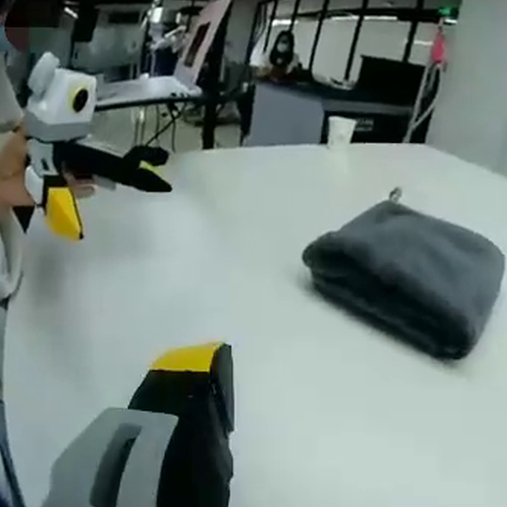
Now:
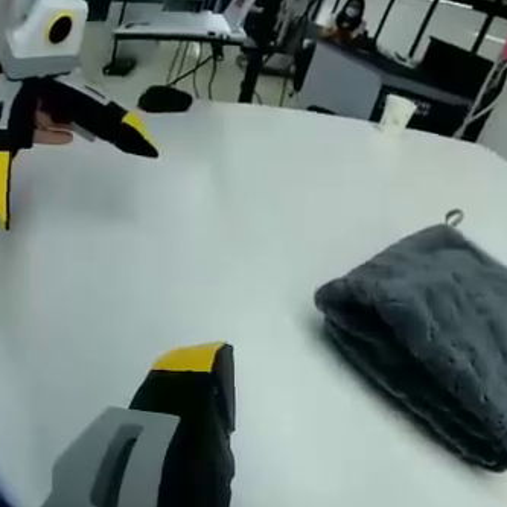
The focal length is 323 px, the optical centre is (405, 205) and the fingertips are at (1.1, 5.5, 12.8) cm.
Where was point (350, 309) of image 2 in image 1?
[327, 256]
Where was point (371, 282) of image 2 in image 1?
[339, 236]
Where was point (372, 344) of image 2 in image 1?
[347, 277]
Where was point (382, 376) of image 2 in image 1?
[359, 299]
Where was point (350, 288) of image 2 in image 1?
[324, 243]
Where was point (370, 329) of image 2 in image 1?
[344, 266]
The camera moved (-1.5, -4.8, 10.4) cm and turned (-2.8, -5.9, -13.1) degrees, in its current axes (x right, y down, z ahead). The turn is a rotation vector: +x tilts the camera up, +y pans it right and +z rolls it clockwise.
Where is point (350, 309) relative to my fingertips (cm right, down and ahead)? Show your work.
In image 1: (327, 256)
Lens distortion: small
Corrected for the turn = (327, 256) rotated by (2.8, 5.9, 13.1) degrees = (354, 224)
Parallax in y = 224 - 309 = -85 px
Pixels from centre = 224 - 205 = 19 px
Depth = (focal length * move down - pixels from centre * move ahead) / parallax = (323 * (-4.8) - 19 * 10.4) / (-85) = (-1550.4 - 197.6) / (-85) = -1748 / (-85) = 20.6 cm
Right of the camera ≈ -3.7 cm
Down from the camera ≈ 7.0 cm
Offset = (right, down, depth) - fingertips = (-3.7, 7.0, 20.6) - (1.1, 5.5, 12.8) = (-4.8, 1.5, 7.8) cm
Would closing now pinch that exact spot? no
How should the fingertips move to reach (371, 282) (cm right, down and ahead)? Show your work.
In image 1: (339, 236)
Lens distortion: small
Corrected for the turn = (339, 236) rotated by (2.8, 5.9, 13.1) degrees = (369, 208)
Parallax in y = 208 - 282 = -74 px
Pixels from centre = 208 - 205 = 3 px
Depth = (focal length * move down - pixels from centre * move ahead) / parallax = (323 * (-4.8) - 3 * 10.4) / (-74) = (-1550.4 - 31.2) / (-74) = -1581.6 / (-74) = 21.4 cm
Right of the camera = (x - centre x) * depth / focal length = (371 - 405) * 21.4 / 323 = -2.3 cm
Down from the camera = (y - centre y) * depth / focal length = (282 - 205) * 21.4 / 323 = 5.1 cm
Offset = (right, down, depth) - fingertips = (-2.3, 5.1, 21.4) - (1.1, 5.5, 12.8) = (-3.4, -0.4, 8.6) cm
Would closing now pinch that exact spot? no
